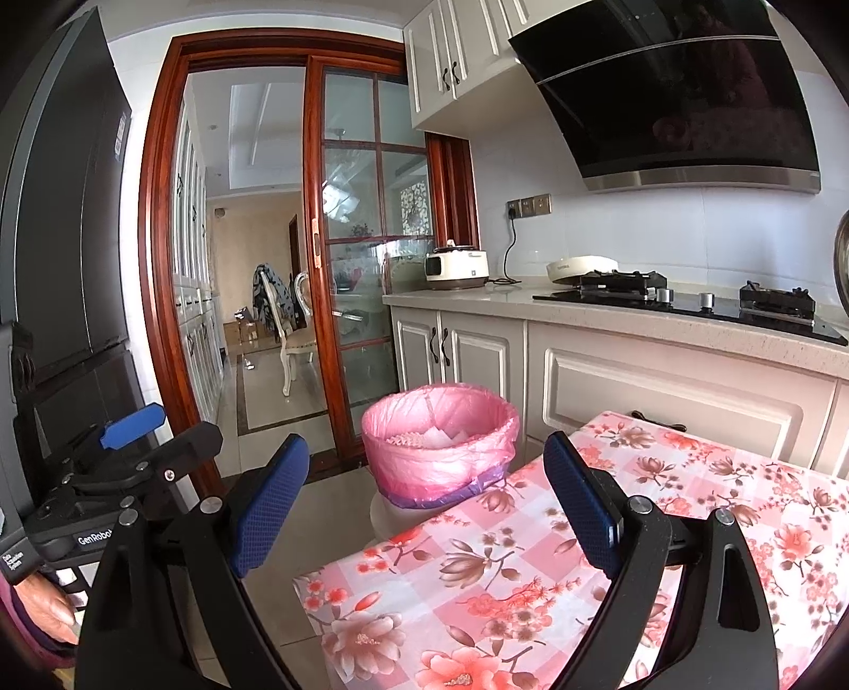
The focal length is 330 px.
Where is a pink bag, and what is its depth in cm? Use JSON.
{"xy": [417, 477], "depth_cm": 41.7}
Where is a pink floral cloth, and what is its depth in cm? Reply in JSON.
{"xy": [484, 597], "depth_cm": 24.8}
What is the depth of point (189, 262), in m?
1.843
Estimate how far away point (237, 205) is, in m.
4.501
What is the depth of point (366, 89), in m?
1.314
